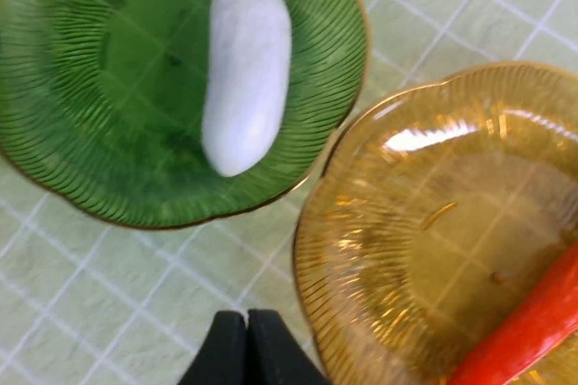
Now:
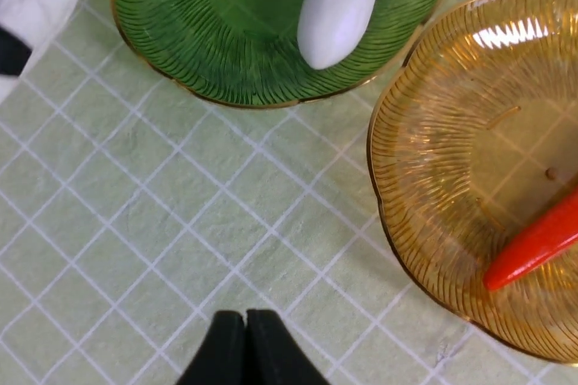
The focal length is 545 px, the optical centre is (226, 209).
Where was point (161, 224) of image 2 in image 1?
[70, 356]
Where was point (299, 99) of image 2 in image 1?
[211, 214]
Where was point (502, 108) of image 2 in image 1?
[439, 203]
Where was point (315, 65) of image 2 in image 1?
[225, 173]
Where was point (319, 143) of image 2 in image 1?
[241, 252]
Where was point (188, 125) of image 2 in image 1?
[92, 237]
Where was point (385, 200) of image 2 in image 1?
[315, 331]
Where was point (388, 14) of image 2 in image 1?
[306, 104]
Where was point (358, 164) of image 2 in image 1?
[287, 275]
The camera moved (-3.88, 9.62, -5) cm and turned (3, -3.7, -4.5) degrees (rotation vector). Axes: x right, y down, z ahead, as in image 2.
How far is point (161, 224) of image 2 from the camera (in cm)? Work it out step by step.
In image 1: (70, 356)
Lens distortion: small
Corrected for the turn = (70, 356) rotated by (-3, 3.7, 4.5) degrees = (93, 373)
Disparity in y = 373 − 224 = 149 px
Pixels from centre = 373 − 209 = 164 px
Depth = (focal length × move down − pixels from centre × move ahead) / disparity = (545 × 9.62 − 164 × (-5)) / 149 = (5242.9 − (-820)) / 149 = 6062.9 / 149 = 40.7 cm
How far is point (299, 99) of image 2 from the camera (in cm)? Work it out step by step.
In image 1: (211, 214)
Lens distortion: small
Corrected for the turn = (211, 214) rotated by (-3, 3.7, 4.5) degrees = (245, 243)
Disparity in y = 243 − 99 = 144 px
Pixels from centre = 243 − 209 = 34 px
Depth = (focal length × move down − pixels from centre × move ahead) / disparity = (545 × 9.62 − 34 × (-5)) / 144 = (5242.9 − (-170)) / 144 = 5412.9 / 144 = 37.6 cm
